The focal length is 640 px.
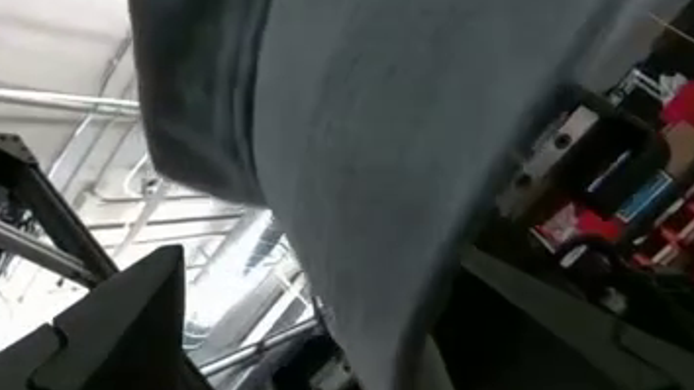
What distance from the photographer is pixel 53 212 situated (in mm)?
744

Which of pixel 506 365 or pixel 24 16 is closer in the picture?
pixel 506 365

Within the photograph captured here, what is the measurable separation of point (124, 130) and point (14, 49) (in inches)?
33.23

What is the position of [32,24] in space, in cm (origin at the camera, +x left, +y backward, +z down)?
(125.6, -233.7, -68.2)

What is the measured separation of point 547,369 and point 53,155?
10.364 feet

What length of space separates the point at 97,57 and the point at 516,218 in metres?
2.794

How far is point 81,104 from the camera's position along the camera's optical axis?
278.8cm

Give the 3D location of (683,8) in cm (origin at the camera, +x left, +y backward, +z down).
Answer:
(-229.4, -471.7, -130.1)

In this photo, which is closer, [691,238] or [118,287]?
[118,287]

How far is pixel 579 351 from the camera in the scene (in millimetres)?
72

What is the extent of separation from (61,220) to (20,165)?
11.0 centimetres

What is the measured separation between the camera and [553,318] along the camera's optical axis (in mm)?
80

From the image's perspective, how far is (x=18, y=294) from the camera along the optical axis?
311.4cm

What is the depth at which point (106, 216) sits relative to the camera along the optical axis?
3.451m

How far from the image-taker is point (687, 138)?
2003 mm

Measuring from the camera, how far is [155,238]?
3.919 metres
